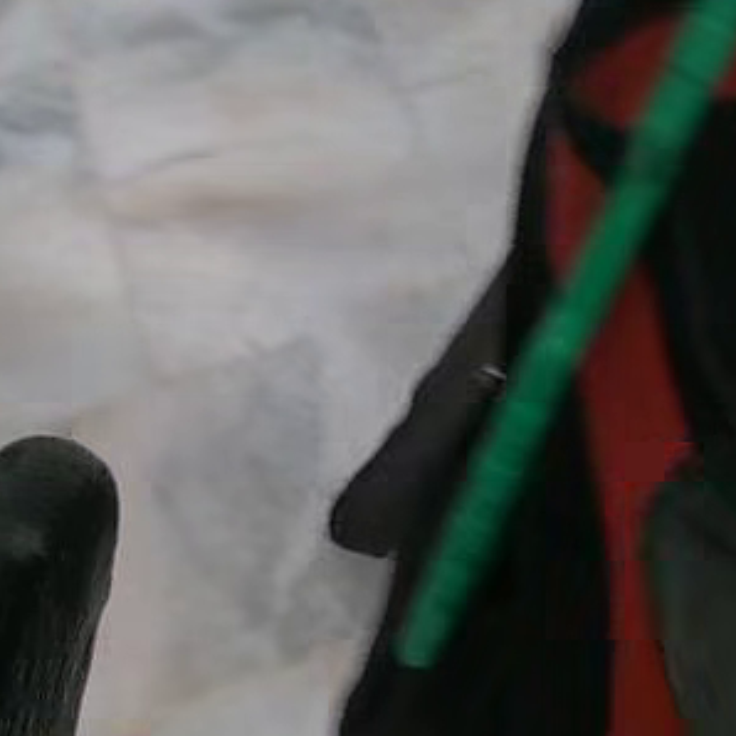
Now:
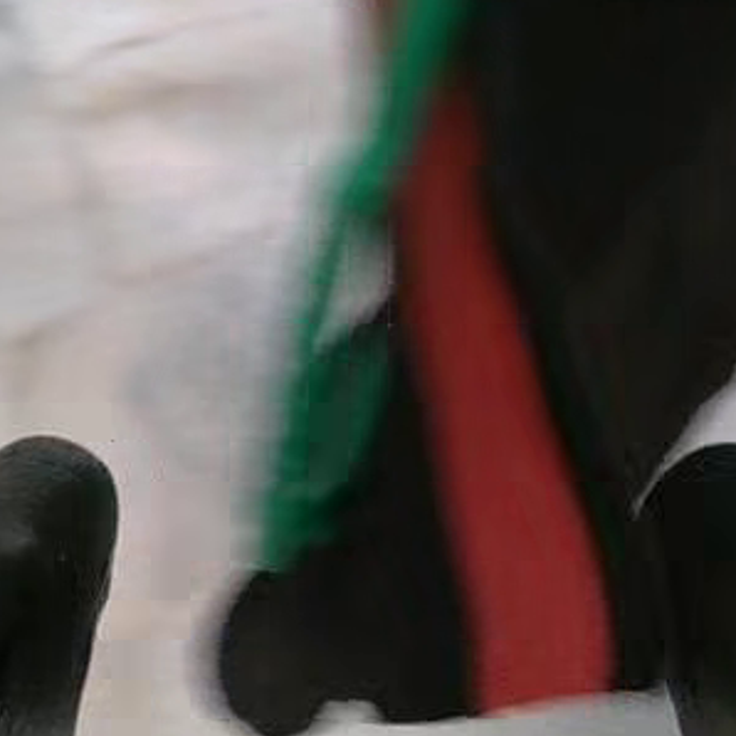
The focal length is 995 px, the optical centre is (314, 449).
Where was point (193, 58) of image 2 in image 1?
[244, 176]
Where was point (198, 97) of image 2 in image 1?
[246, 213]
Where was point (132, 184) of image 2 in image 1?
[174, 289]
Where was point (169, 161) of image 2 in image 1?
[212, 271]
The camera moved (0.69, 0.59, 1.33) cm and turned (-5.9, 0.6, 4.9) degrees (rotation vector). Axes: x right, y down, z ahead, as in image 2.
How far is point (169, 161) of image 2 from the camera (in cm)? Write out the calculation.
Same point in image 1: (212, 271)
Lens distortion: small
With the camera's turn undone = (212, 271) rotated by (5.9, -0.6, -4.9) degrees = (179, 173)
Shift in y = 173 - 161 = 12 px
Pixels from centre = 173 - 449 = -276 px
Depth = (focal length * move down - pixels from centre * move ahead) / shift = (995 * 0.59 - (-276) * 1.33) / 12 = (587.05 - (-367.08)) / 12 = 954.13 / 12 = 79.5 cm
